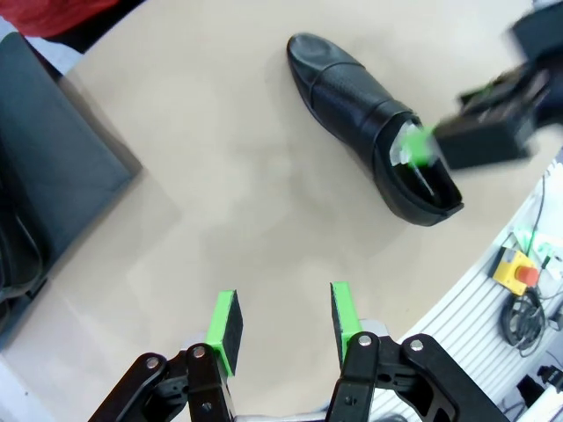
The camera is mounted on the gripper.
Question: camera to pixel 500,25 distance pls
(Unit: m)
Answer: 0.386

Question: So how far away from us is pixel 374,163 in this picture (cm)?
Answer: 32.0

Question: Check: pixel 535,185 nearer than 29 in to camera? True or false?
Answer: true

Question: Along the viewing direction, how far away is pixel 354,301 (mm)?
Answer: 402

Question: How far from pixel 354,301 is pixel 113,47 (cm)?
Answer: 47.4

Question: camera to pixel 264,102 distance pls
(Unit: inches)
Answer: 14.6

